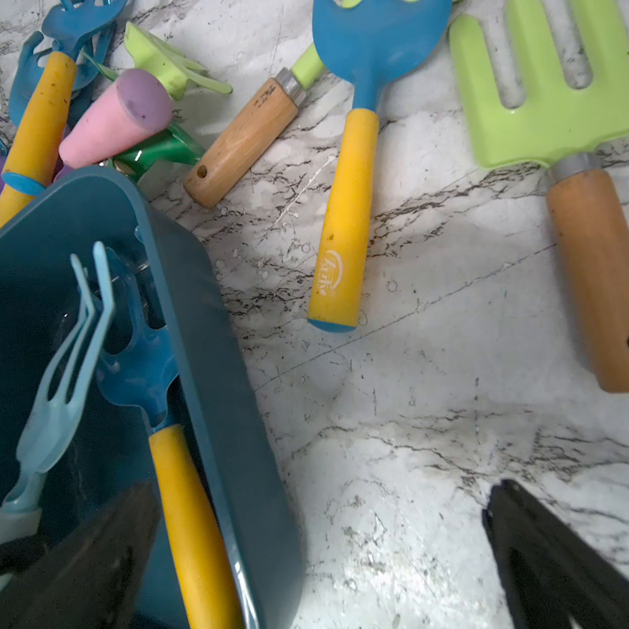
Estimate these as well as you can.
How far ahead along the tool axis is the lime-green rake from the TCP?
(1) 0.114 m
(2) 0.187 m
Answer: (1)
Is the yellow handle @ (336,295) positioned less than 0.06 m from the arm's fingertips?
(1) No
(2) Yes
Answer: (1)
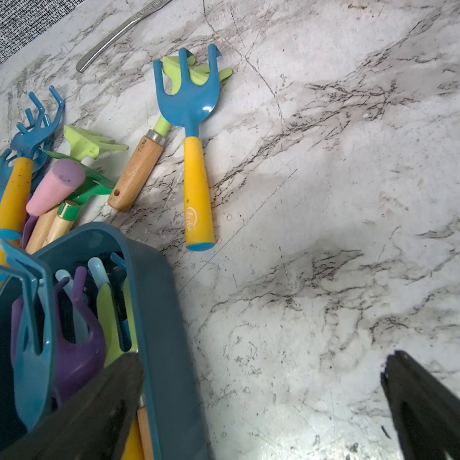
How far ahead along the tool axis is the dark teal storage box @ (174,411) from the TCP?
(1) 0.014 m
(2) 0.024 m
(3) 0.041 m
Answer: (3)
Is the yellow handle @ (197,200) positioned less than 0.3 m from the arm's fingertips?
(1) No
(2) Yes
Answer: (2)
